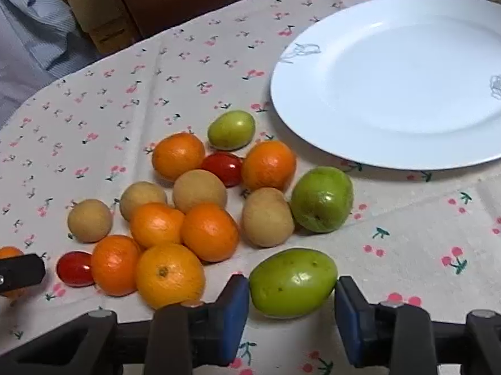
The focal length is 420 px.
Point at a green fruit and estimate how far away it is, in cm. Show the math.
Position in the image: (292, 282)
Opposite edges: (289, 248), (298, 317)
Size in the image = sqrt((298 - 289)^2 + (317 - 248)^2) = 70 px
True size ≈ 2.6 cm
Distance from the camera = focal length * true size / size in the image = 420 * 2.6 / 70 = 15.6 cm
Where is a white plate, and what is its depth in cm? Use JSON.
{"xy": [419, 78], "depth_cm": 26.6}
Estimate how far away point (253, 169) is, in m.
0.222
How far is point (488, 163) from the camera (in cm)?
20.5
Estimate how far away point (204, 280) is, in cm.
19.5
